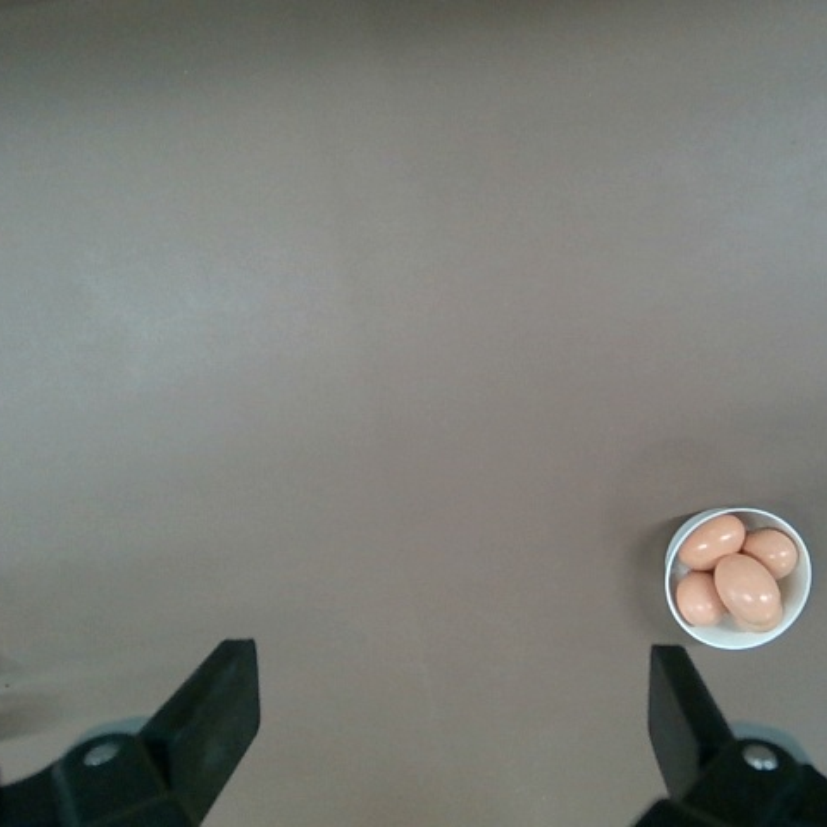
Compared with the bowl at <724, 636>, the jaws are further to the left in the image.
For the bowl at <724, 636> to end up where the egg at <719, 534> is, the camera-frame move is 0in left, 3in up and 0in back.
